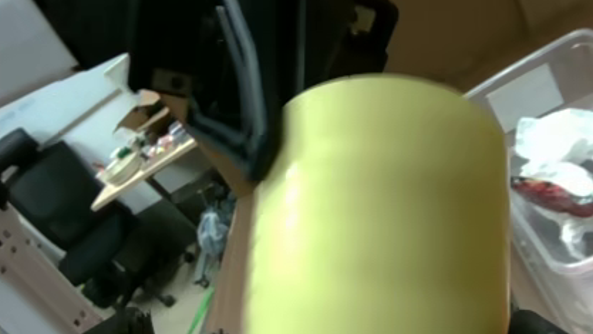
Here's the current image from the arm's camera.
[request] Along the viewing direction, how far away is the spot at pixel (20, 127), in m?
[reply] 2.844
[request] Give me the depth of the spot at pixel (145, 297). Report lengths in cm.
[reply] 277.8
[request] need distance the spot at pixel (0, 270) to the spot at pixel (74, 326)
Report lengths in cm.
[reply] 8.5
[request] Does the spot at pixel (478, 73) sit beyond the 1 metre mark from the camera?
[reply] No
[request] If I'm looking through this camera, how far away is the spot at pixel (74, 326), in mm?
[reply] 432
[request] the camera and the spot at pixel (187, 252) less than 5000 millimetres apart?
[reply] Yes
